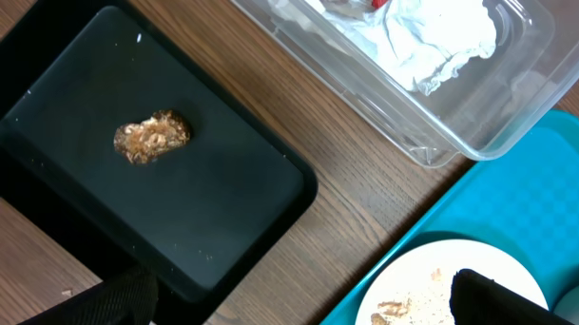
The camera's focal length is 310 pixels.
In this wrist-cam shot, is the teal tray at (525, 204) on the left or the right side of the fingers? right
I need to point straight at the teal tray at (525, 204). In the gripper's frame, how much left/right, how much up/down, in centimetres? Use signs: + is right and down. 22.3, 9.4
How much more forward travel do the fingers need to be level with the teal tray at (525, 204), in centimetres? 19.4
